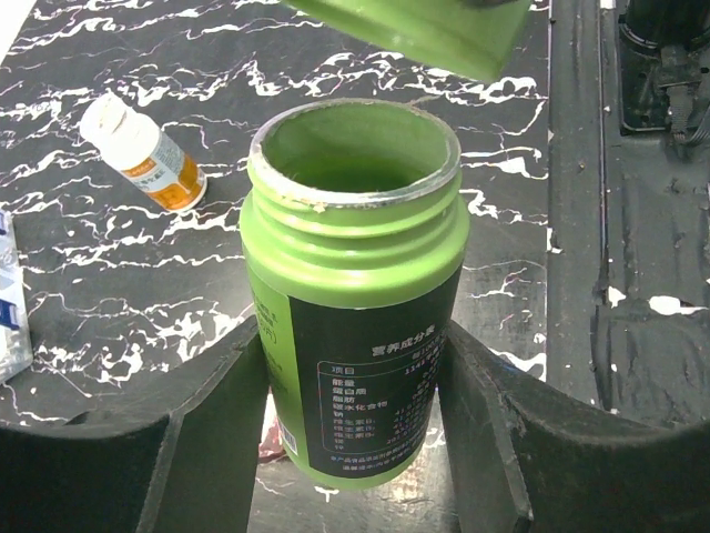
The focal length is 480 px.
<question>What's the range from the camera to the white cap at column 105, row 118? Use cm.</question>
<answer>35.7 centimeters.</answer>
<question>Which object has the greater depth, the spot at pixel column 257, row 330 or the green bottle at column 356, row 279?</question>
<answer>The spot at pixel column 257, row 330.</answer>
<question>The green bottle at column 356, row 279 and the white cap at column 105, row 118: distance? Use cm.</question>
<answer>34.7 centimeters.</answer>
<question>Give the depth of the spot at pixel column 511, row 179 relative to the camera. Use cm.</question>
<answer>36.1 centimeters.</answer>
<question>Does the spot at pixel column 150, row 341 or the spot at pixel column 254, row 235 sit farther from the camera?</question>
<answer>The spot at pixel column 150, row 341.</answer>
<question>Find out if the spot at pixel column 629, row 153 is farther than 26 centimeters from the camera</question>
<answer>Yes.</answer>
<question>The spot at pixel column 156, row 327 is how far from the camera? Use cm.</question>
<answer>40.2 centimeters.</answer>
